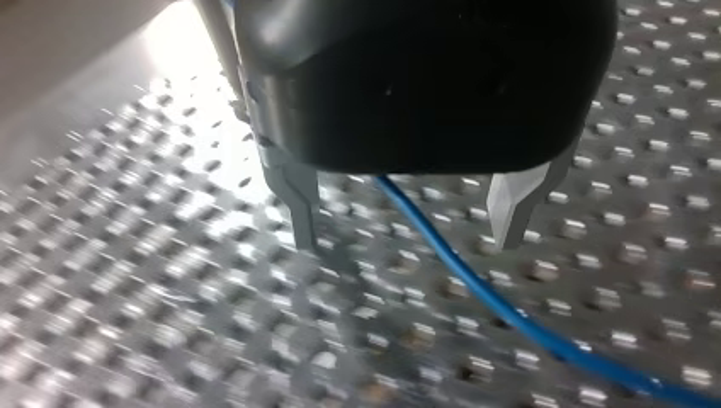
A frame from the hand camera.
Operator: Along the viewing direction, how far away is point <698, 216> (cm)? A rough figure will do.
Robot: 17
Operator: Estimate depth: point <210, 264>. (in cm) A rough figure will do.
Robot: 19
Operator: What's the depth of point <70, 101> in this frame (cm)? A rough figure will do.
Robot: 28
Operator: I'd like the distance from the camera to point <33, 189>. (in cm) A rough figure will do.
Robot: 24
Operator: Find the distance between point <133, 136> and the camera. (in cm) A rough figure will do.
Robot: 25
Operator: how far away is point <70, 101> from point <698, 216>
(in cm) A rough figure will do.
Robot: 29
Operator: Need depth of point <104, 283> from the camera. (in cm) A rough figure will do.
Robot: 20
